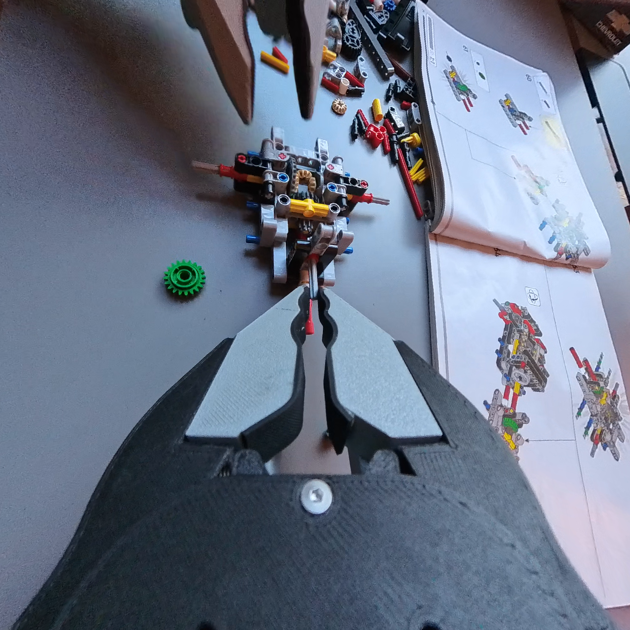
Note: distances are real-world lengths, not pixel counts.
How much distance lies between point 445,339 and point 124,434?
205 millimetres

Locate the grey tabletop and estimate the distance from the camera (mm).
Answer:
[85,170], 154 mm

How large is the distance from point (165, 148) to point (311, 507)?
0.212 meters

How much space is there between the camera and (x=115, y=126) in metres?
0.165

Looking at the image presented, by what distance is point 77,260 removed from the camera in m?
0.143

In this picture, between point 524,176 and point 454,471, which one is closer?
point 454,471

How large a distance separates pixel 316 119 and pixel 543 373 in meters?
0.273

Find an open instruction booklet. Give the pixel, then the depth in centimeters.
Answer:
(511, 170), 25.5 centimeters

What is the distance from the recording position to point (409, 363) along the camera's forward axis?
0.283 feet

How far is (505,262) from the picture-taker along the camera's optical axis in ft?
0.753

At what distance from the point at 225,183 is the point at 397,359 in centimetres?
16.3

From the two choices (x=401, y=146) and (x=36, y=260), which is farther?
(x=401, y=146)

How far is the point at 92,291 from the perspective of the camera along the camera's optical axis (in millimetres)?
141

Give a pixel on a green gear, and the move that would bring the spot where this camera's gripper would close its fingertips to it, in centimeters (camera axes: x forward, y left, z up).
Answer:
[184,277], offset (0.1, 7.6, 0.8)

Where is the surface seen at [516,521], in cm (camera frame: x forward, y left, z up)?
(5.0, -3.8, -3.9)

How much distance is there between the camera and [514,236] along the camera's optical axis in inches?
8.79

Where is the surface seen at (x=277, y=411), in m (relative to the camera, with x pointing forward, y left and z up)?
(0.069, 0.010, -0.025)

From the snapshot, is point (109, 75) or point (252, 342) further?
point (109, 75)

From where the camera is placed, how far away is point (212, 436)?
6.4cm

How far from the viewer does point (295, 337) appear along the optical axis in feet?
0.329

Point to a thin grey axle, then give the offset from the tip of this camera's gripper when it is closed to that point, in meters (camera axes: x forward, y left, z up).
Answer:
[312, 278], offset (-0.001, 0.001, 0.007)
